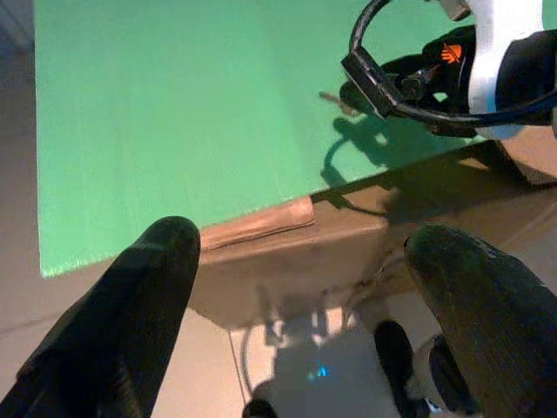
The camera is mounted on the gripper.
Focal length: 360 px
Taking the spot at pixel (221, 23) as the reference, the spot at pixel (258, 360) is farther away by 328 mm.
In camera coordinates, the spot at pixel (224, 37) has a depth of 364 mm.
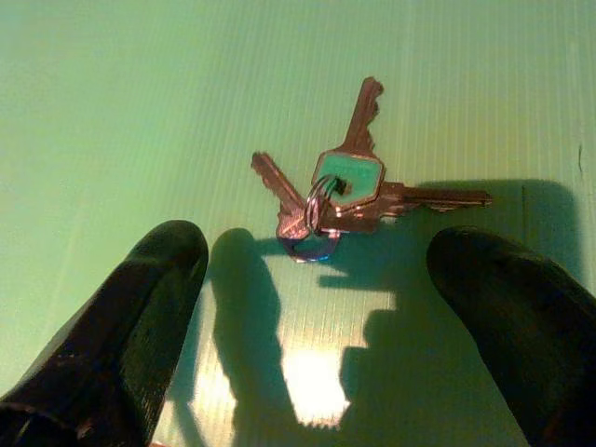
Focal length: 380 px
In camera coordinates, the spot at pixel (456, 163) has a depth of 117 mm.
